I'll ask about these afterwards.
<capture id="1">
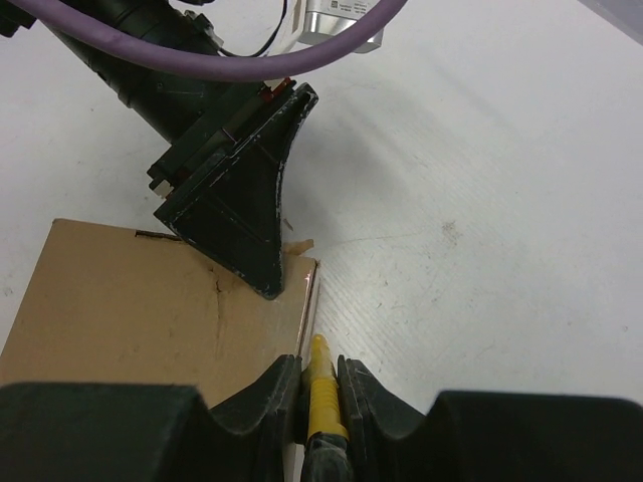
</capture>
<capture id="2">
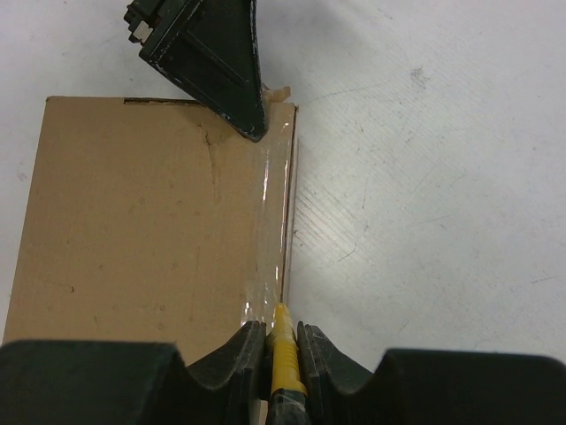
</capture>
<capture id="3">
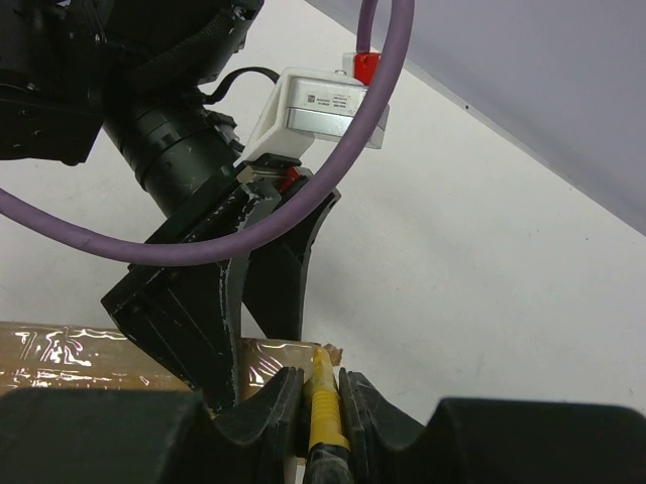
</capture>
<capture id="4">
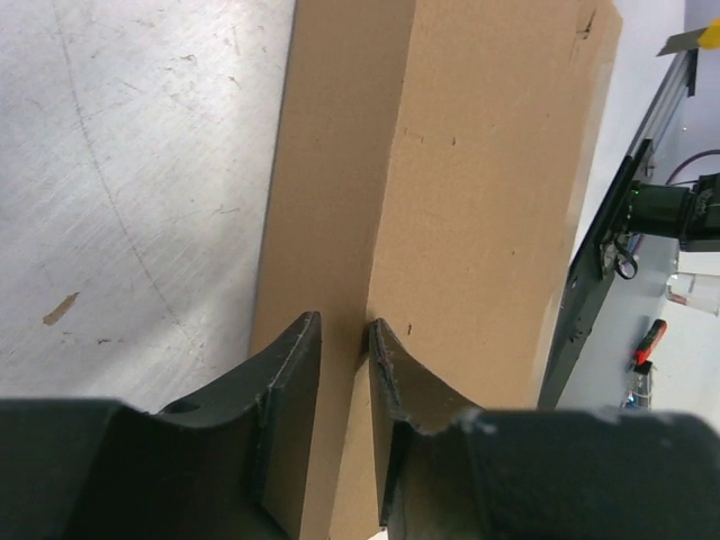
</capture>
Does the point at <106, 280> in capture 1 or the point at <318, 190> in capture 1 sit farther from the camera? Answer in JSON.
{"answer": "point at <318, 190> in capture 1"}
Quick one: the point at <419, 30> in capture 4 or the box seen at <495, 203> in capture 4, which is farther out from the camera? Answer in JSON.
{"answer": "box seen at <495, 203> in capture 4"}
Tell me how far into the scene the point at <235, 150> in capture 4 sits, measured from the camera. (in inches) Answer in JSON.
{"answer_in": 6.5}
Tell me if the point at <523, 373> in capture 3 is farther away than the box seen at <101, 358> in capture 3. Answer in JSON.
{"answer": true}
